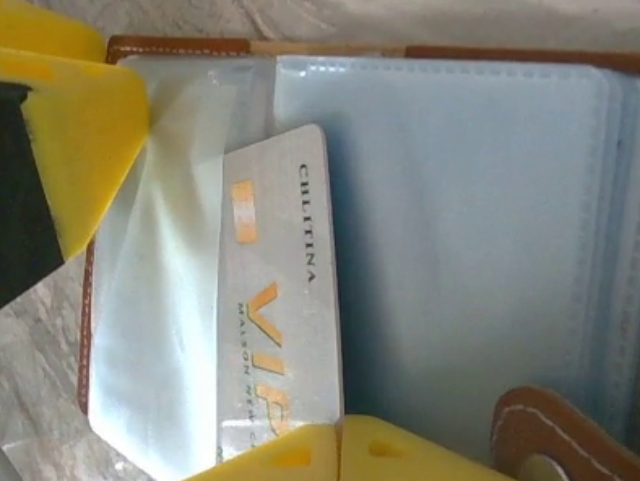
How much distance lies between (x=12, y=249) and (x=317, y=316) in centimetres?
6.1

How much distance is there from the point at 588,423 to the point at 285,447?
0.04 meters

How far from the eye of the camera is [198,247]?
0.13 m

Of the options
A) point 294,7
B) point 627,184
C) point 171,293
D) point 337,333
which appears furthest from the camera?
point 171,293

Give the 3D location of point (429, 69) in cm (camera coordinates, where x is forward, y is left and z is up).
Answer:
(8.8, -1.5, 2.4)

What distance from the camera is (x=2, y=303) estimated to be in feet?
0.40

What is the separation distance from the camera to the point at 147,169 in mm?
141

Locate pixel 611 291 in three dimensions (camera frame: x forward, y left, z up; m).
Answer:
(0.077, -0.036, -0.006)

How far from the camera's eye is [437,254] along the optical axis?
91mm

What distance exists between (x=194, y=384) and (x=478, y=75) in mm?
86

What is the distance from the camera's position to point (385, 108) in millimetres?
93

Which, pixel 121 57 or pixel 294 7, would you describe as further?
pixel 121 57

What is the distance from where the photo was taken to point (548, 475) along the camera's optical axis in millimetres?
77

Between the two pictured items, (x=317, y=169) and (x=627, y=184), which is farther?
(x=317, y=169)

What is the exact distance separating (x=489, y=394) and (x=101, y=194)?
8.5 cm

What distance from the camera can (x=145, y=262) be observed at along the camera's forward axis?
0.14 m

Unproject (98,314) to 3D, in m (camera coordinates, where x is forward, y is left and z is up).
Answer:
(0.162, 0.056, -0.019)

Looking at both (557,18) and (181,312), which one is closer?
(557,18)

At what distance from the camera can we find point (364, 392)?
0.335 feet

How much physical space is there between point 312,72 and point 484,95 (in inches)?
1.19

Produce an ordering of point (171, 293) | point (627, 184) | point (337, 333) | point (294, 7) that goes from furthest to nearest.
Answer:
point (171, 293)
point (294, 7)
point (337, 333)
point (627, 184)

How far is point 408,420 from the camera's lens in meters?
0.10
